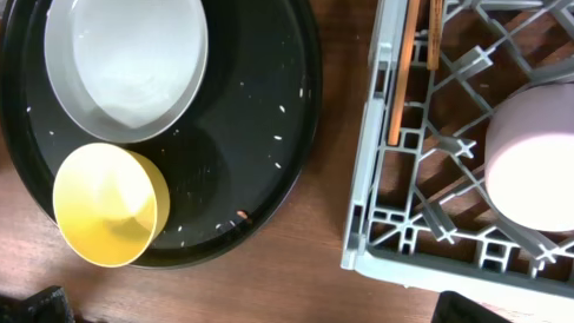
What distance is the yellow bowl from the camera at? Use inches.
Answer: 16.3 inches.
width check, the yellow bowl vs 6.4 inches: is it wider
(Y/N)
Answer: N.
